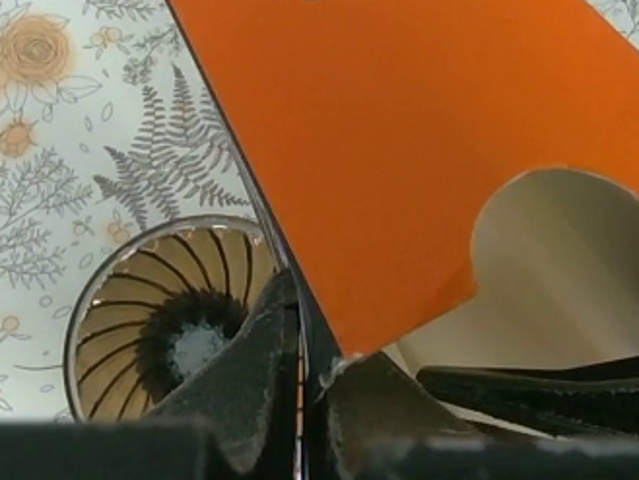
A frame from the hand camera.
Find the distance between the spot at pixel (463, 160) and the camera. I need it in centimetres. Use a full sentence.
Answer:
In camera coordinates, the spot at pixel (463, 160) has a depth of 10.1 cm.
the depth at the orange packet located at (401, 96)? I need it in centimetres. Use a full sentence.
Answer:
The camera sees the orange packet located at (401, 96) at a depth of 10.8 cm.
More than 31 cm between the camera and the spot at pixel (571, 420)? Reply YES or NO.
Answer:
NO.
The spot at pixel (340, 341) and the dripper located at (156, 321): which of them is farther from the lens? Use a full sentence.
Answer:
Comparing the dripper located at (156, 321) and the spot at pixel (340, 341), the more distant object is the dripper located at (156, 321).
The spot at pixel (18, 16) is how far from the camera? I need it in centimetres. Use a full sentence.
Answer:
Seen from the camera, the spot at pixel (18, 16) lies at a depth of 45.1 cm.
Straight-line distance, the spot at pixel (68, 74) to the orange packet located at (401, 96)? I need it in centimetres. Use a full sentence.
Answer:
distance from the spot at pixel (68, 74) to the orange packet located at (401, 96) is roughly 39.1 cm
